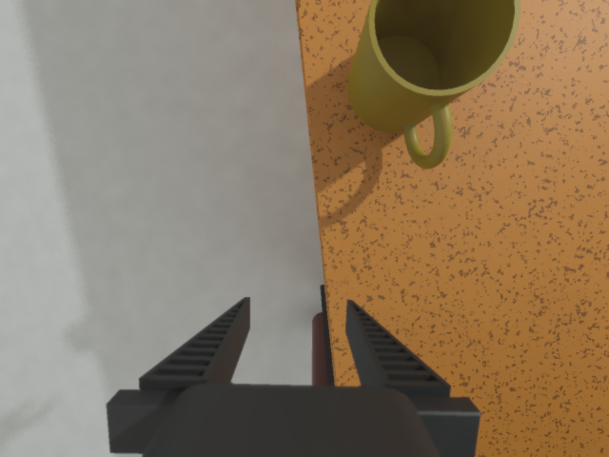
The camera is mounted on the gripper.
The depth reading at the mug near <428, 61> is 220 millimetres.
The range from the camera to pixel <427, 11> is 187 millimetres.
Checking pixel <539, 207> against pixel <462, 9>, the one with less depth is pixel <462, 9>.
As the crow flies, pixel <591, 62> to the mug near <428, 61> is 135 millimetres.
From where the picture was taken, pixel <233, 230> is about 1006 millimetres away.
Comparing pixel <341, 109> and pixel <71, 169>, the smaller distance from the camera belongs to pixel <341, 109>.
